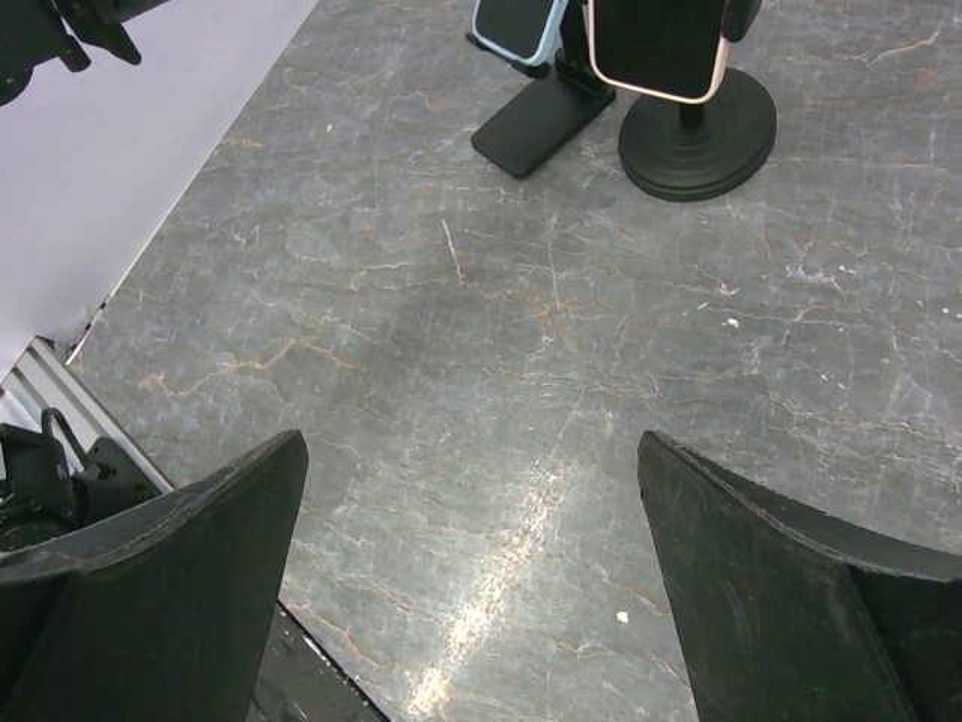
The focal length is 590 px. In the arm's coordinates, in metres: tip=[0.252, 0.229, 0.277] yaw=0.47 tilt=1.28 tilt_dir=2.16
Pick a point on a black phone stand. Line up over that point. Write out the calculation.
Black phone stand: at (683, 151)
Going straight down, the gripper lands at: (632, 538)
Offset right in the picture ≈ 0.070 m
Offset up in the picture ≈ 0.268 m
Picture right, in the arm's axes = (cos(yaw), sin(yaw)) = (cos(0.47), sin(0.47)) = (0.892, 0.453)
Picture up, in the arm's axes = (-sin(yaw), cos(yaw)) = (-0.453, 0.892)
Move = offset right · picture right + offset up · picture up = 0.070 · (0.892, 0.453) + 0.268 · (-0.453, 0.892) = (-0.059, 0.271) m
New position = tip + move = (0.252, 0.229) + (-0.059, 0.271) = (0.193, 0.500) m
Distance to move = √((-0.059)² + 0.271²) = 0.277 m
Lined up before the move (within 0.02 m)? 0.277 ≥ 0.02, so no
